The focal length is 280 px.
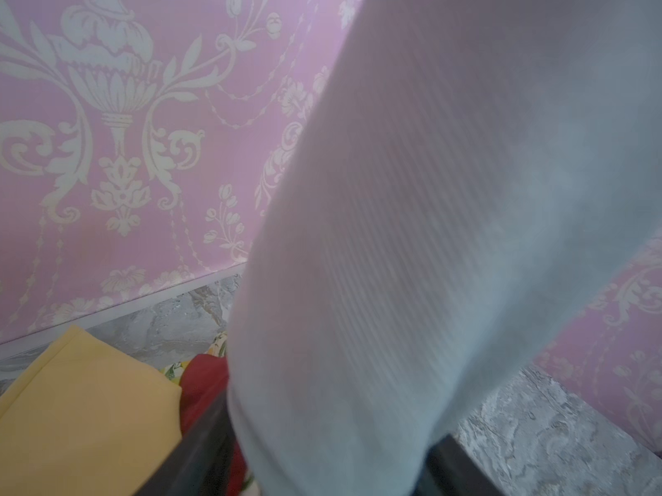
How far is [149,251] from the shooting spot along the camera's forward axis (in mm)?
364

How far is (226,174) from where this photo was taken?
0.39m

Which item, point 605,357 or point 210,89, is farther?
point 605,357

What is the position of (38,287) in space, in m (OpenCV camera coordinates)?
(-0.319, 0.040, 0.287)

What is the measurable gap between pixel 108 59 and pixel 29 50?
50 mm

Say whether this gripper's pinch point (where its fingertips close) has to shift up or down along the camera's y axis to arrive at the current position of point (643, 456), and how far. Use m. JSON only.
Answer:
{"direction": "down", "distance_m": 0.277}

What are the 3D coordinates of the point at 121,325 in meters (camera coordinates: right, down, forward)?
(-0.263, 0.091, 0.337)

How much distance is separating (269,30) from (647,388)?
84.6cm

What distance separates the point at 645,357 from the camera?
54.2cm

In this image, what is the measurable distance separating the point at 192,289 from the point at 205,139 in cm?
21.4

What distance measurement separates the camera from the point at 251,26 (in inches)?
11.94

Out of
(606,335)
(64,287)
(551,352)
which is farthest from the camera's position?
(551,352)

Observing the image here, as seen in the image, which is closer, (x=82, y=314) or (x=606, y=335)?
(x=82, y=314)

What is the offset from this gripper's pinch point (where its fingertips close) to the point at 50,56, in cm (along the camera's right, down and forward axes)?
(-21.5, -19.0, 11.0)

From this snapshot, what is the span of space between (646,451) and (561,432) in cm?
17.7

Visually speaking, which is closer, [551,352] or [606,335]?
[606,335]

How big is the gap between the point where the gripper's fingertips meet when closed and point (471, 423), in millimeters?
433

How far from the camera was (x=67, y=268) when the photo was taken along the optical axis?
0.30 metres

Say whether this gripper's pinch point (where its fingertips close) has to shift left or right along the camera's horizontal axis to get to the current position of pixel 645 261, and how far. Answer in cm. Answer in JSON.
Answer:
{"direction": "right", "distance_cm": 55.6}

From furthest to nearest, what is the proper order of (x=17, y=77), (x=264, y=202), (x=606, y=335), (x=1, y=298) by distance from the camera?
(x=606, y=335) → (x=264, y=202) → (x=1, y=298) → (x=17, y=77)

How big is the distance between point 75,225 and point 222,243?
19.8 centimetres

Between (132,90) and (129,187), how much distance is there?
0.10m

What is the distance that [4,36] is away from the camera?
0.18m

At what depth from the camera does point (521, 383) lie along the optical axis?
0.53 m

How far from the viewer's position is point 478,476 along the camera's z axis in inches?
2.46

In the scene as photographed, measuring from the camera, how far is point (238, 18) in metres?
0.29

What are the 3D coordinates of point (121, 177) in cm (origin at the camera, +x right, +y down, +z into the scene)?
(-22.7, -7.1, 28.9)
